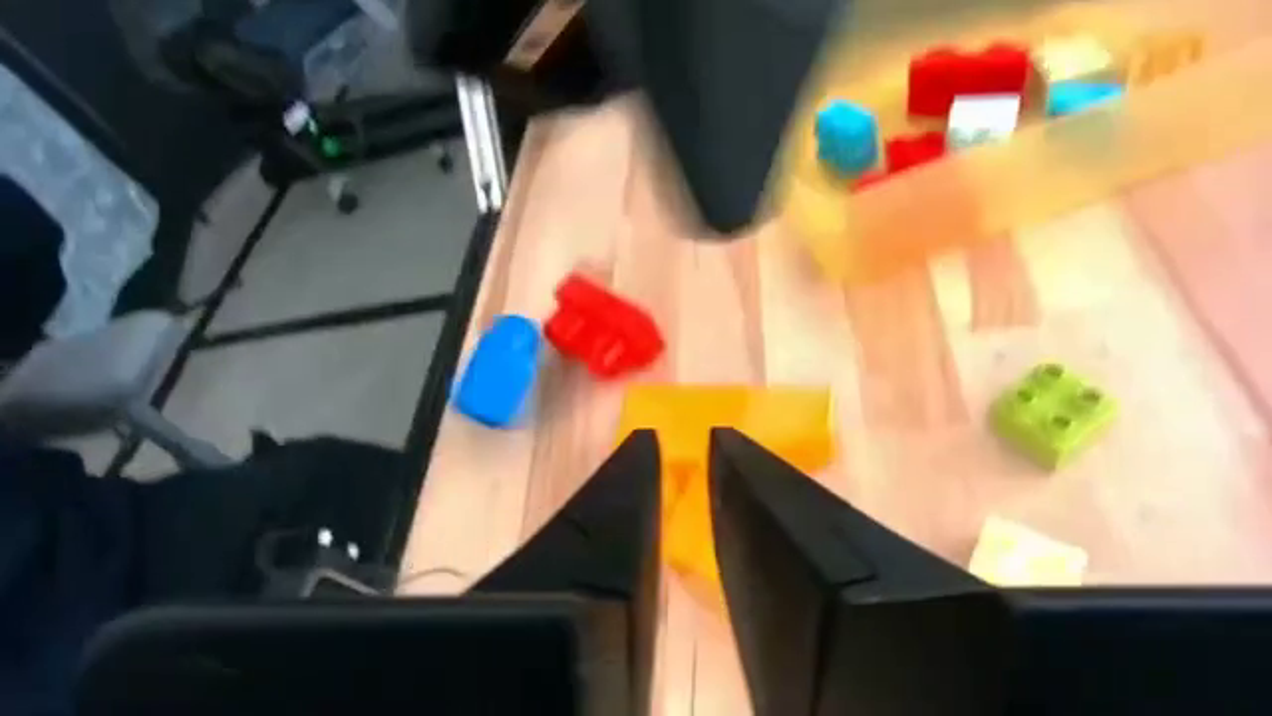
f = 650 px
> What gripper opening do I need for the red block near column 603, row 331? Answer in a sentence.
Side to side, the width of the red block near column 603, row 331 is about 0.039 m.
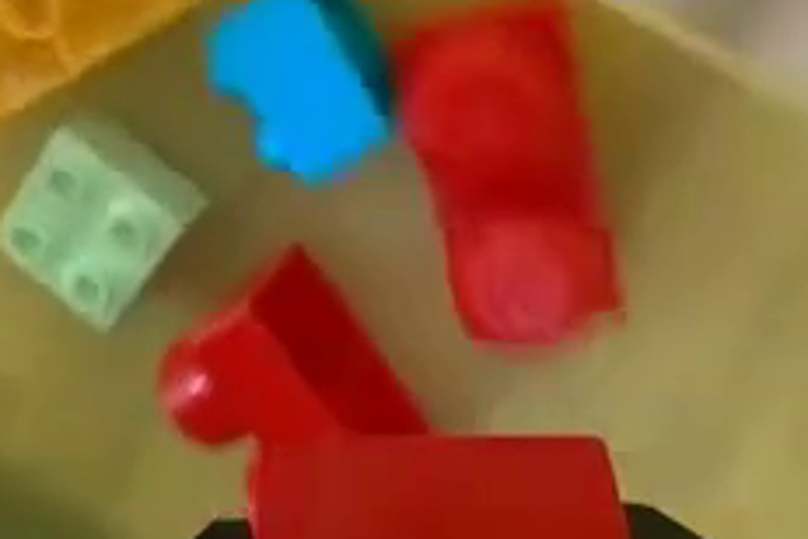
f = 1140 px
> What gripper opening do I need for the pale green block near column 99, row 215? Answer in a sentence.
Side to side, the width of the pale green block near column 99, row 215 is about 0.031 m.
